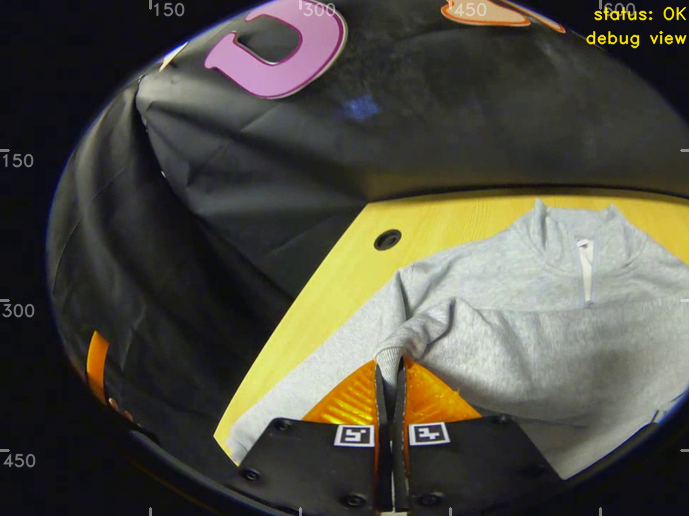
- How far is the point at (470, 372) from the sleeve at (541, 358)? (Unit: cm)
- 5.2 cm
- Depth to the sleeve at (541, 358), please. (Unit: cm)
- 9.6 cm
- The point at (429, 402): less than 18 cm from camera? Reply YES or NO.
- YES
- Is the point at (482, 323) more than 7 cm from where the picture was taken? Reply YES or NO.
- YES
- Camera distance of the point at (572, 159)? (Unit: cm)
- 17.5 cm
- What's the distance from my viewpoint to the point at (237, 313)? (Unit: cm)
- 78.2 cm
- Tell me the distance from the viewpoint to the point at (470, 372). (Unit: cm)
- 11.4 cm
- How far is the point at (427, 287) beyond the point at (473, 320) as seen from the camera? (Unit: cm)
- 6.5 cm
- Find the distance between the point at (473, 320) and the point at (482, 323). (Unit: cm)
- 0.7 cm
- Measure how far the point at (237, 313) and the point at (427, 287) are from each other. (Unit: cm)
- 78.3 cm
